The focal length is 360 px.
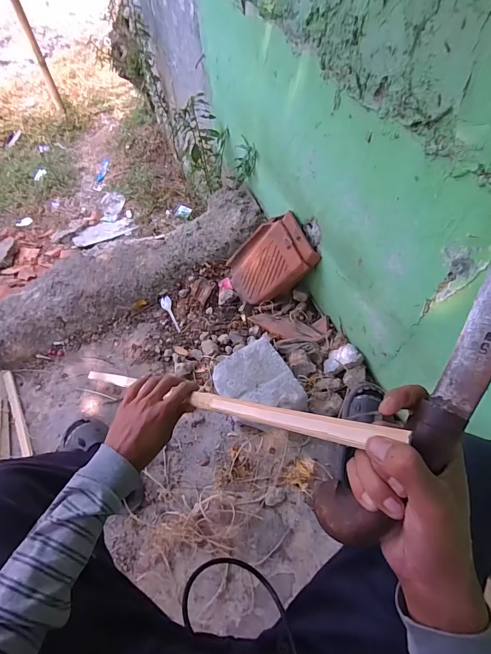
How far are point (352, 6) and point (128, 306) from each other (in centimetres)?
98.7

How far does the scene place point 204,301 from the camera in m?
1.227

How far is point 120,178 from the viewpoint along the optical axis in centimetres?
243.7

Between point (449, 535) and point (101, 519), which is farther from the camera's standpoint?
point (101, 519)

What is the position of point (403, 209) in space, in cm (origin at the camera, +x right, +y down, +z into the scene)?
(29.4, -21.9, 66.6)

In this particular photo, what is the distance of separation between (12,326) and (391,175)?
1.167 m

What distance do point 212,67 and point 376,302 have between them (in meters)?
1.035

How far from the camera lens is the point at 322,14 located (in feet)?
2.206

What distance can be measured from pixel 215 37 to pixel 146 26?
1.085m

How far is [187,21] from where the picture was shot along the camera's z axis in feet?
4.455

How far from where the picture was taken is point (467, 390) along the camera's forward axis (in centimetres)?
26.2

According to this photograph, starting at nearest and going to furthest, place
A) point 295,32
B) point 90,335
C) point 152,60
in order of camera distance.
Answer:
1. point 295,32
2. point 90,335
3. point 152,60

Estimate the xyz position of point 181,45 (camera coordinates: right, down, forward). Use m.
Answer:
(-0.272, -1.197, 1.519)

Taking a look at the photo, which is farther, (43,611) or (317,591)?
(317,591)

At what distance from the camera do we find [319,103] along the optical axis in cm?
77.5

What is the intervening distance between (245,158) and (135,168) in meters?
1.527

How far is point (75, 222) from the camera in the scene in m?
2.159

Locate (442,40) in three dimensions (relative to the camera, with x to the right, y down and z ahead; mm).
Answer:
(270, -392, 488)

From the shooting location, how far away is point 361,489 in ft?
0.885

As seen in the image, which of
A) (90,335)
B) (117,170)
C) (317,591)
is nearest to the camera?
(317,591)

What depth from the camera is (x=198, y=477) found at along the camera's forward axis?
0.945 metres

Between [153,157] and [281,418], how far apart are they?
2674 mm
